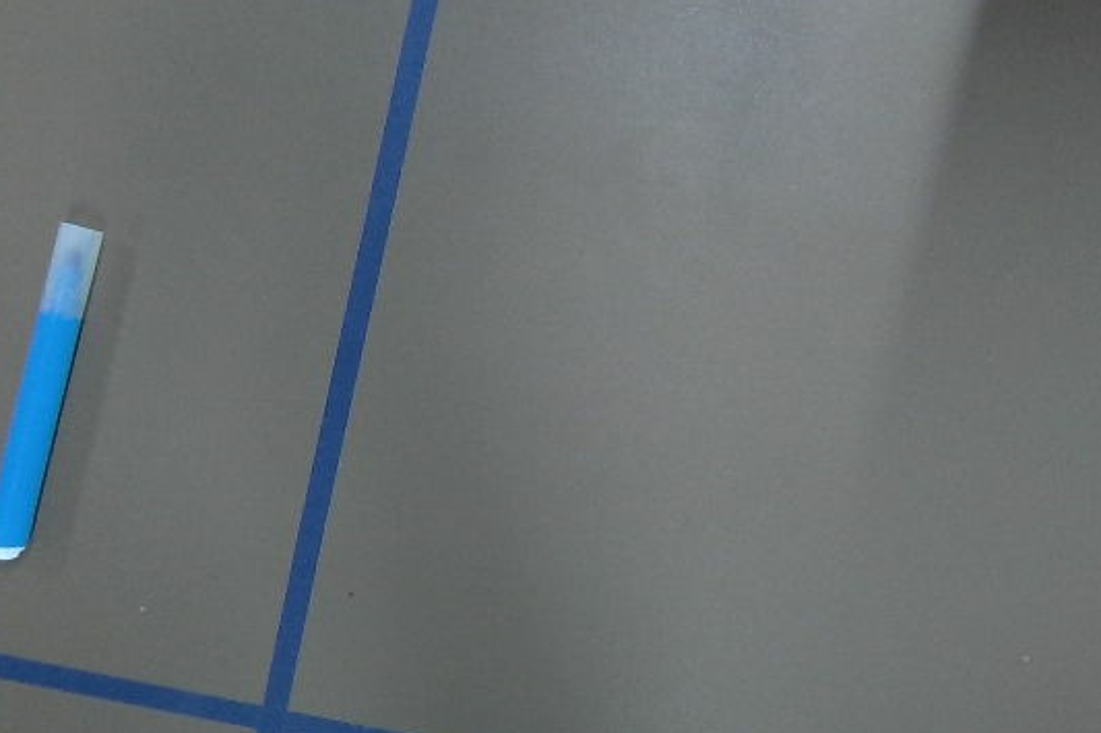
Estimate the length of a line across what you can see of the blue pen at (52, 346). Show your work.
Actual span ≈ 13.2 cm
Edges: (1, 558), (81, 227)
Span in the image = sqrt((81 - 1)^2 + (558 - 227)^2) = 341 px
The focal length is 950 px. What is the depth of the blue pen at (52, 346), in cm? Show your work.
Distance from the camera = focal length * actual span / span in the image = 950 * 13.2 / 341 = 36.8 cm
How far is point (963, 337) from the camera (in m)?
0.39
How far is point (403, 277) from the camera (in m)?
0.38
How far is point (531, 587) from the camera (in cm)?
38.5
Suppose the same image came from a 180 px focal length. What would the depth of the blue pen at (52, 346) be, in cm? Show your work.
Distance from the camera = focal length * actual span / span in the image = 180 * 13.2 / 341 = 7.0 cm
